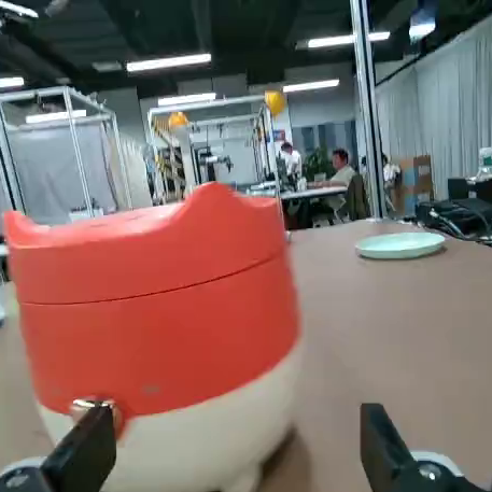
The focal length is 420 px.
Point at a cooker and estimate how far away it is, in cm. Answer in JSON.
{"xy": [162, 355], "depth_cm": 20.0}
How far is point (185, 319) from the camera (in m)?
0.200
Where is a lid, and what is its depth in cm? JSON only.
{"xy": [143, 248], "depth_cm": 19.0}
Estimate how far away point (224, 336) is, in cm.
20.8
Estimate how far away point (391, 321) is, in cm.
51.7
